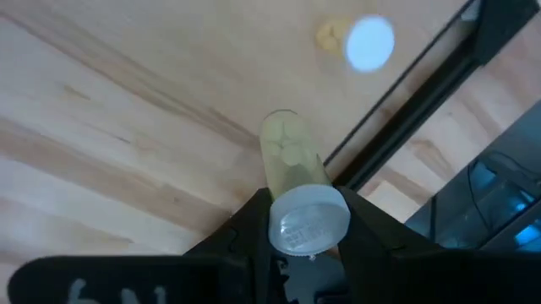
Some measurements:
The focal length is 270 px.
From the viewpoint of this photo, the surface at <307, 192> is 0.08m away.
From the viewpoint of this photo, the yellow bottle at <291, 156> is 0.10m away.
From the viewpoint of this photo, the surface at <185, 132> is 0.26m away.
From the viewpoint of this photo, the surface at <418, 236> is 0.07m away.
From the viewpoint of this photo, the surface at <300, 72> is 0.20m away.
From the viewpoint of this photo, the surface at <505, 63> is 0.29m away.
